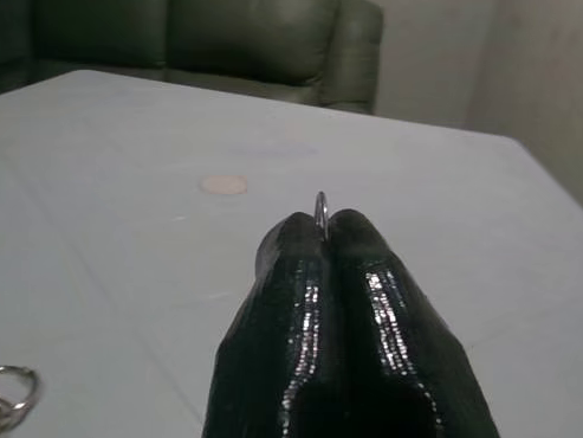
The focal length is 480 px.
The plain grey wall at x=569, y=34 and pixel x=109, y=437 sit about 102.7cm from each other.
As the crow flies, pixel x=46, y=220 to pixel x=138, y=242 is 8.0cm.
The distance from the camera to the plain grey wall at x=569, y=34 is 90.8cm.
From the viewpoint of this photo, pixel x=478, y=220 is 47.1cm away.
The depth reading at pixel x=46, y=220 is 37.4cm.
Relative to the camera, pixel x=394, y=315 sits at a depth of 6.5cm.
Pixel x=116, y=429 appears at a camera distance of 21.6cm.
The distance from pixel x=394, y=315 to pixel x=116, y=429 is 19.4cm.
